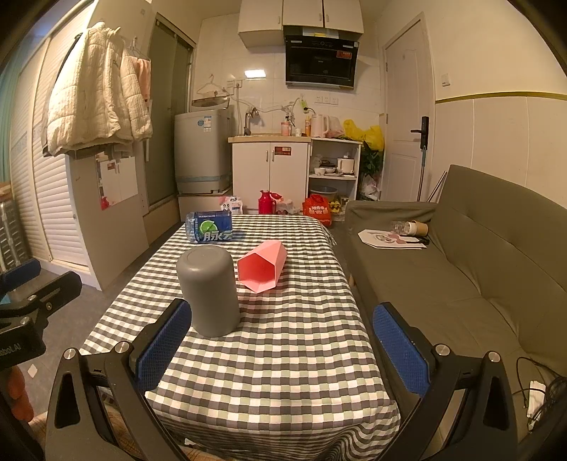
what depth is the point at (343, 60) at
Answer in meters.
roughly 1.64 m
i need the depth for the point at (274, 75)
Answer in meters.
roughly 1.90 m
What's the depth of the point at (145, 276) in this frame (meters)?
roughly 0.35 m
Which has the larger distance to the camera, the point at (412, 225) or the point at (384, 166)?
the point at (384, 166)
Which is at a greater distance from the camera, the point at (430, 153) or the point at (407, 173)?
the point at (407, 173)
